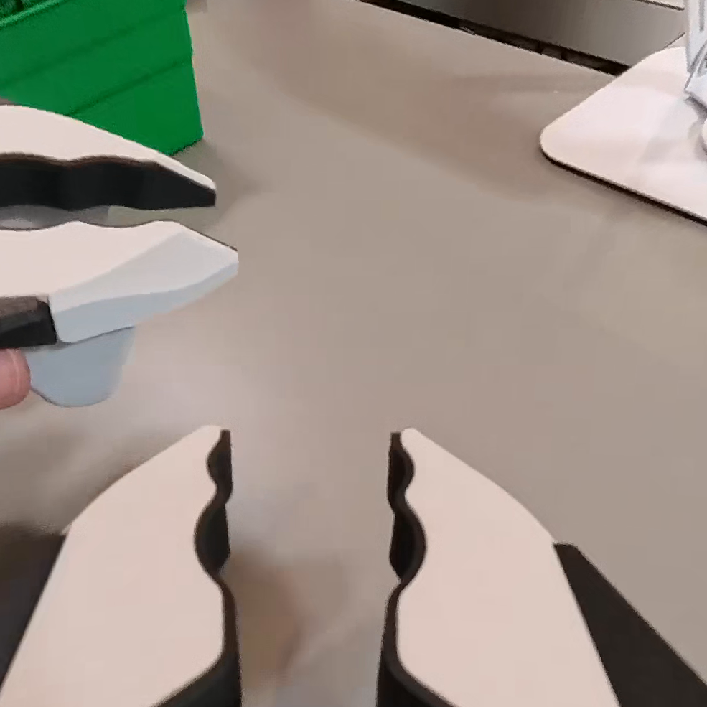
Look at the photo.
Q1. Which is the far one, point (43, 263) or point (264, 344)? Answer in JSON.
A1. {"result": "point (264, 344)"}

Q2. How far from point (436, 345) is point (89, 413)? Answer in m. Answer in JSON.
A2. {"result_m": 0.168}

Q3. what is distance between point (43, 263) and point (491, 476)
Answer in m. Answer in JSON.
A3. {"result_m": 0.175}

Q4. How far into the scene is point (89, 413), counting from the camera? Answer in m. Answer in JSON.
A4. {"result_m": 0.265}

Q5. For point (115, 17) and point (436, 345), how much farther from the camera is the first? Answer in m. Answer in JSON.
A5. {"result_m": 0.061}

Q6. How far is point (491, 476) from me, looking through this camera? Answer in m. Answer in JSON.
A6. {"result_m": 0.233}

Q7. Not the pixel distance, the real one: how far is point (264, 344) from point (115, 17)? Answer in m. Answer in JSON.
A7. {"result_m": 0.202}

